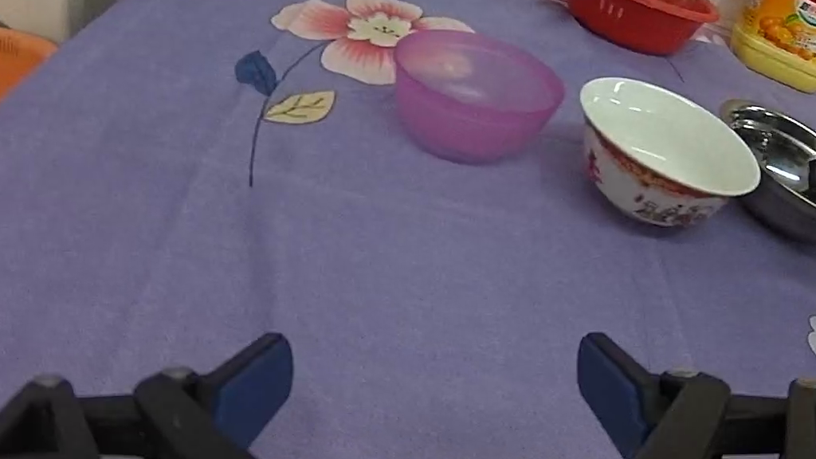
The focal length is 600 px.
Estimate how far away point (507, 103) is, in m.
0.361
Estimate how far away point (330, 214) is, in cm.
26.5
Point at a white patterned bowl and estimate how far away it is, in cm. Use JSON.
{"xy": [674, 135], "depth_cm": 35.4}
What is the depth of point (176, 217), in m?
0.239
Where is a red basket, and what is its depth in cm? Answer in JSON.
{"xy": [648, 23], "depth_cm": 53.1}
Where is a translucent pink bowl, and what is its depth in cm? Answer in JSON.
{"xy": [480, 116], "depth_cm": 29.5}
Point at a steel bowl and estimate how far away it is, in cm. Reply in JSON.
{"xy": [781, 142], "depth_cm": 39.9}
